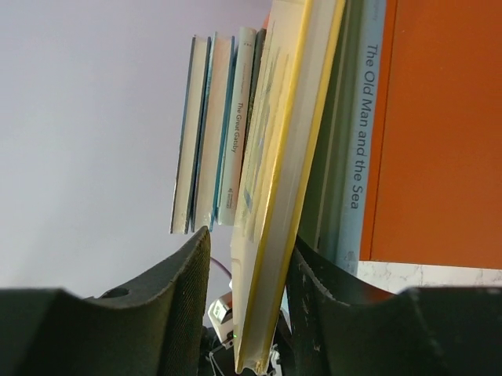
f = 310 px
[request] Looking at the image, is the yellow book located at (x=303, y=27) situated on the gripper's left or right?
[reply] Right.
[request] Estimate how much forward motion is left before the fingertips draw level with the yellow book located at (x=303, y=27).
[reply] 22 mm.
